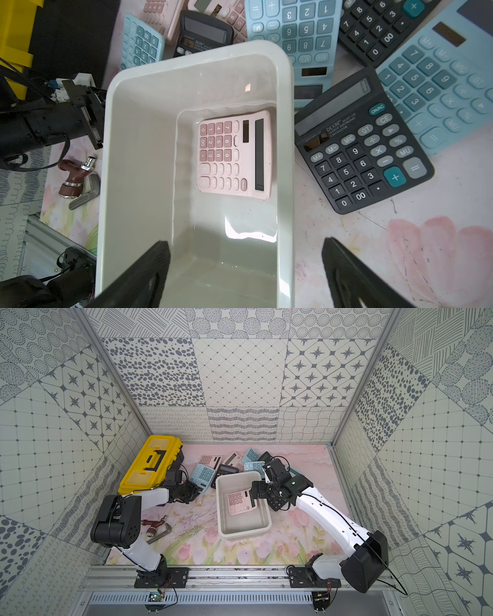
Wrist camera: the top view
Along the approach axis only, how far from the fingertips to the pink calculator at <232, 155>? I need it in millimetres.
184 millimetres.
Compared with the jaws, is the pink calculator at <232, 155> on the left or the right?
Left.
